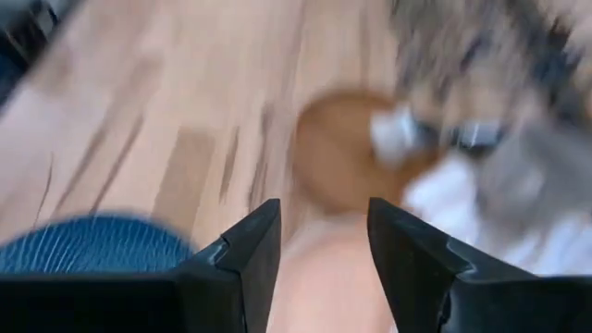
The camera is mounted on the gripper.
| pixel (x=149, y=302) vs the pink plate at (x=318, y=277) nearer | pixel (x=149, y=302) |
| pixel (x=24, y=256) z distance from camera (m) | 0.257 |
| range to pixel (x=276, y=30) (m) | 0.444 |
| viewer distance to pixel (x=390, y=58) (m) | 0.459 |
